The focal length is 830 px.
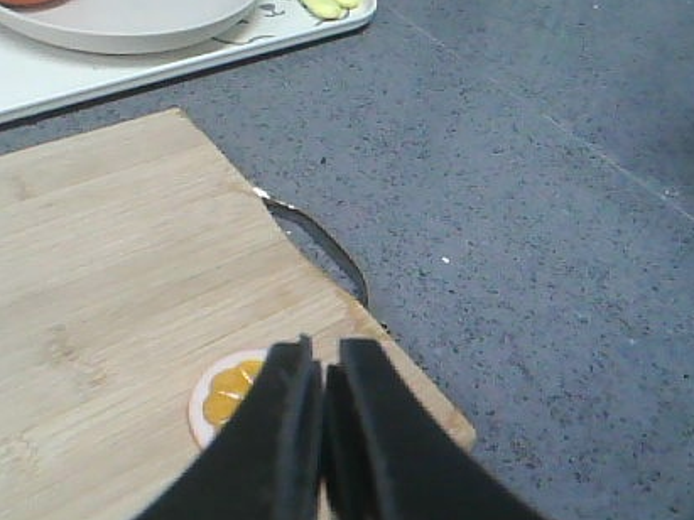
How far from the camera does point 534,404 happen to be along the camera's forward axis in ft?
1.192

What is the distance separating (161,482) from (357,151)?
23.3 centimetres

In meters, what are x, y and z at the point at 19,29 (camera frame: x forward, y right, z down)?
(0.470, -0.190, -0.134)

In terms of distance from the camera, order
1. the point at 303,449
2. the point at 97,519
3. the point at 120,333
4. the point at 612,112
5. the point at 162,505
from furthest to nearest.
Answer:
1. the point at 612,112
2. the point at 120,333
3. the point at 97,519
4. the point at 303,449
5. the point at 162,505

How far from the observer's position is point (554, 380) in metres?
0.375

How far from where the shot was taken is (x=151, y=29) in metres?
0.513

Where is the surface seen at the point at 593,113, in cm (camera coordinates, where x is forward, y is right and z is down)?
(53.2, 15.8, -9.4)

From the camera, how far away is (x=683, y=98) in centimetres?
56.2

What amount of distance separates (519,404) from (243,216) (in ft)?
0.493

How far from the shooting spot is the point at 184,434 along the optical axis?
30.7 cm

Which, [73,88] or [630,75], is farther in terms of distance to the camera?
[630,75]

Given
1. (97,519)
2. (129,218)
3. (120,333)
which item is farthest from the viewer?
(129,218)

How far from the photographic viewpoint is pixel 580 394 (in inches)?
14.65

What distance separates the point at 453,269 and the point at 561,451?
0.338ft

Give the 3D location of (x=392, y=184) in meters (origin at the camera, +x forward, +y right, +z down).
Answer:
(0.452, 0.025, -0.041)

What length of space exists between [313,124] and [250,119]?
3.6cm

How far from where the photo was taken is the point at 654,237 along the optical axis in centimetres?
45.5

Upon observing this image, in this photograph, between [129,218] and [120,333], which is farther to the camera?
[129,218]

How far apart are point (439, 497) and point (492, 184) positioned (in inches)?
15.68

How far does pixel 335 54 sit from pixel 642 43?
238mm

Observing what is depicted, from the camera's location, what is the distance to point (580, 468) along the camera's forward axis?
34.5 cm

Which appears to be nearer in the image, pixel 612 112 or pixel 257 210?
pixel 257 210

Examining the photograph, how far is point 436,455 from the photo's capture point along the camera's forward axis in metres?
0.089
